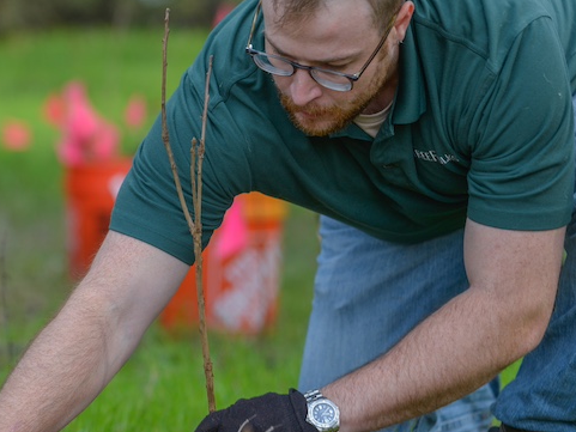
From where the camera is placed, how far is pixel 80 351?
2.27 metres

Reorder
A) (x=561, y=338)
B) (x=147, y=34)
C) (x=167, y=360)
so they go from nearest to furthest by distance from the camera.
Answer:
1. (x=561, y=338)
2. (x=167, y=360)
3. (x=147, y=34)

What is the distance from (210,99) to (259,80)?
112 millimetres

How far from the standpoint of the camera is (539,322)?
7.64ft

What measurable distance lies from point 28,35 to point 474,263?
15457 mm

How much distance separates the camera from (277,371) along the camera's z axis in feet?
12.5

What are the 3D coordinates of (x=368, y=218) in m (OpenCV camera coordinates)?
(0.18, 0.01, 2.64)

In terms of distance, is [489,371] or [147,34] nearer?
[489,371]

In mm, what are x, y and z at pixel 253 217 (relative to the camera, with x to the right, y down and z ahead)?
(-141, 4, 4649)

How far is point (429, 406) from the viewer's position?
2.33 metres

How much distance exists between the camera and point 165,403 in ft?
11.0

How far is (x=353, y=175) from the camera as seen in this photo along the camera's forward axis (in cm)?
253

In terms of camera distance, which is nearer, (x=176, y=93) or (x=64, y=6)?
(x=176, y=93)

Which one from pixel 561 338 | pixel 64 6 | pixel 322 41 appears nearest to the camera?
pixel 322 41

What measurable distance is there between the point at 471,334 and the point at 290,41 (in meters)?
0.68

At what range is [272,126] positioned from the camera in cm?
243

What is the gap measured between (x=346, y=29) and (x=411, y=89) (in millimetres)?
245

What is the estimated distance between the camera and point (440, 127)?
93.4 inches

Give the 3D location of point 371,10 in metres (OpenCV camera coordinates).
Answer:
(0.16, -0.40, 2.19)

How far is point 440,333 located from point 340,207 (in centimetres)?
43

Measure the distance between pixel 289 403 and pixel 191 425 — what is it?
1032 mm

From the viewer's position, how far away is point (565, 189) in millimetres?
2306
